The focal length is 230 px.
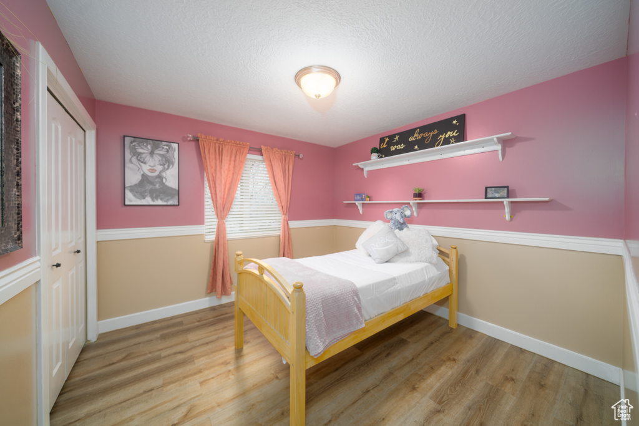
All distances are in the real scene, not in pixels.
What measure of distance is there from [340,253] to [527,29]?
2.59 meters

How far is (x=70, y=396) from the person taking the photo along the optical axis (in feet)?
5.61

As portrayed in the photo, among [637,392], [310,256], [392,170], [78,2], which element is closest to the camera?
[637,392]

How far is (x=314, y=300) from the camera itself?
1.59 m

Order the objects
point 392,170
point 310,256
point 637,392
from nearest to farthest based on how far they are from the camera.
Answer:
point 637,392 → point 392,170 → point 310,256

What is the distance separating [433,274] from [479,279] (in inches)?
25.8

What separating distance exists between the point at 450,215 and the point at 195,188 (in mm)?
3393

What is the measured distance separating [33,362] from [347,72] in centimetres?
281

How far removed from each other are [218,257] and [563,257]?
150 inches

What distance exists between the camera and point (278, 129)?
3533 millimetres

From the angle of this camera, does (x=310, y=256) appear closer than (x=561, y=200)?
No

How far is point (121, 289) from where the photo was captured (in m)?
2.69

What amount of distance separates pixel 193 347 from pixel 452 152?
3.64 m

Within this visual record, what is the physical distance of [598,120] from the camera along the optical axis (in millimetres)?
1933

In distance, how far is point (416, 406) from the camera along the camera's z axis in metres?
1.66

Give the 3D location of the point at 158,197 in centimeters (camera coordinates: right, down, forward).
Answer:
(-203, -20, 290)

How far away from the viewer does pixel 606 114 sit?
1896 mm

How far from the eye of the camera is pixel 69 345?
192 centimetres

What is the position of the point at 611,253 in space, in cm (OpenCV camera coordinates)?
(240, 33, 188)

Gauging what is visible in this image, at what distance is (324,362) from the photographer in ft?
7.07

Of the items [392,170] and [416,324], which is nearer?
[416,324]

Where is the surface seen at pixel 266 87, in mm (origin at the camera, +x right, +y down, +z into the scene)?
(-537, -1264, 2316)

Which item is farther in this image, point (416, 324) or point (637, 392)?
point (416, 324)
